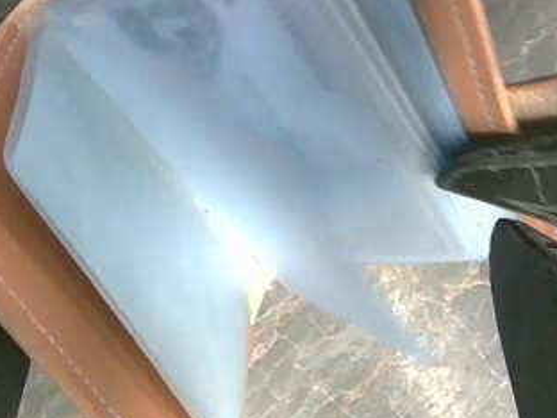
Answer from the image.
Q1. Say how much deeper the credit card at pixel (274, 79) sits than the tan-brown card holder at pixel (43, 304).
Options: 4.6 centimetres | 1.3 centimetres | 2.4 centimetres
A1. 2.4 centimetres

Q2. Camera-to-point (175, 140) range?
Options: 27.2 centimetres | 15.8 centimetres
A2. 15.8 centimetres

Q3. the depth at point (415, 188)?
Options: 16.4 centimetres | 35.7 centimetres
A3. 16.4 centimetres

Q4. What's the straight distance from the tan-brown card holder at pixel (43, 304) over to the credit card at pixel (274, 79)?
Options: 5.8 centimetres | 18.0 centimetres | 10.2 centimetres | 31.5 centimetres
A4. 5.8 centimetres

Q5. Tell me the distance from the camera to point (356, 359).
Options: 11.5 centimetres | 25.1 centimetres
A5. 25.1 centimetres

Q6. From the camera's point of view, is point (320, 188) or point (38, 9) farther away?
Options: point (38, 9) | point (320, 188)
A6. point (320, 188)

Q7. How far does point (291, 242) lie from the point of view of this shot?
Options: 18.2 centimetres | 9.7 centimetres | 5.2 centimetres | 2.8 centimetres
A7. 18.2 centimetres

